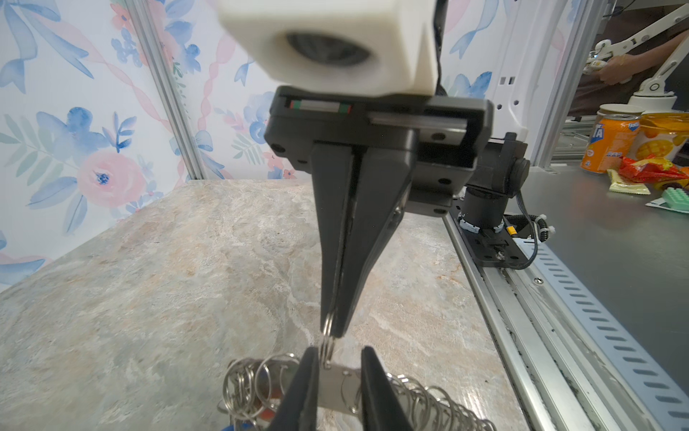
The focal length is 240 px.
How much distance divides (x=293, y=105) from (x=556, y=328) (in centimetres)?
34.5

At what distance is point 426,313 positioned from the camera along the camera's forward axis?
29.5 centimetres

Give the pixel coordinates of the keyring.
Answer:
[326,352]

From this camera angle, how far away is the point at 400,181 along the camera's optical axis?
0.323 feet

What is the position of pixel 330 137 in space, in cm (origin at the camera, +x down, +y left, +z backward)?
(-3.4, 0.4, -10.6)

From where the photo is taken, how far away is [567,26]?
51.5 centimetres

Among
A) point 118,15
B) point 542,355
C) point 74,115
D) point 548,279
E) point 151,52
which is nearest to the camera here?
point 542,355

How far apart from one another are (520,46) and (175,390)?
533 mm

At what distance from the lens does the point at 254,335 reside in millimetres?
283

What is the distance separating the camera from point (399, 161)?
3.86 inches

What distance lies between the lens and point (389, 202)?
0.327ft

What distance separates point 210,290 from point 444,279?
33.6 centimetres

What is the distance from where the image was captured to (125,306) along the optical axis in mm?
335

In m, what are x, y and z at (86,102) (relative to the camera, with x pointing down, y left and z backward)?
(-0.238, 0.539, -0.515)

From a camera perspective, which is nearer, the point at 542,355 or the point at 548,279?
the point at 542,355

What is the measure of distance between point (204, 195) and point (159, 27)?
1.391 ft

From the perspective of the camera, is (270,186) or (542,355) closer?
(542,355)

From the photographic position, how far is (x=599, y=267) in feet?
1.09
